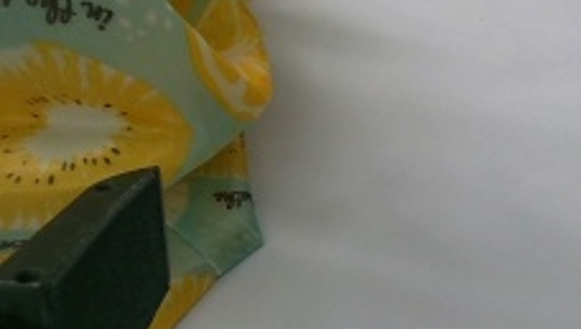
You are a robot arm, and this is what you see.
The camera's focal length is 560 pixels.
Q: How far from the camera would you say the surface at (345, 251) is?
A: 16.2 cm.
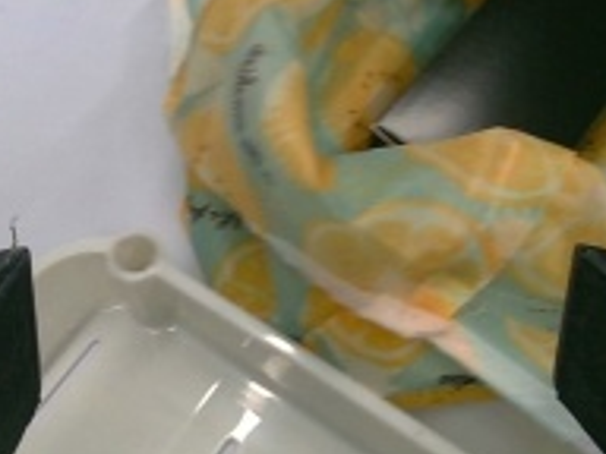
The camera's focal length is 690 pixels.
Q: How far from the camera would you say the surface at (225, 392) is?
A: 21.1 cm.
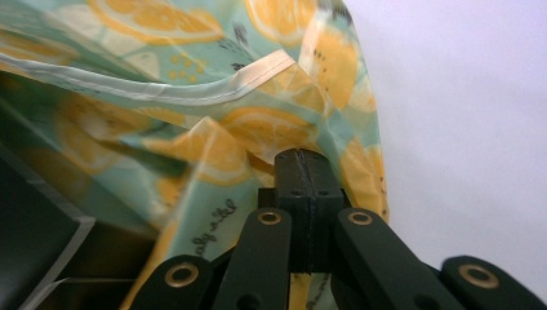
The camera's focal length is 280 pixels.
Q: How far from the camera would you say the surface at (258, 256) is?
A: 5.5 cm.
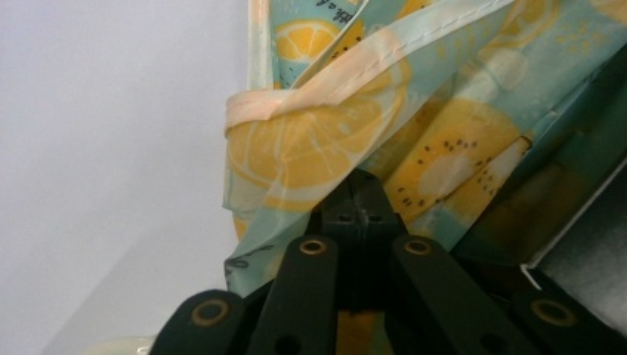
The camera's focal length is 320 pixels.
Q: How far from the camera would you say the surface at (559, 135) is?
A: 8.8 cm.
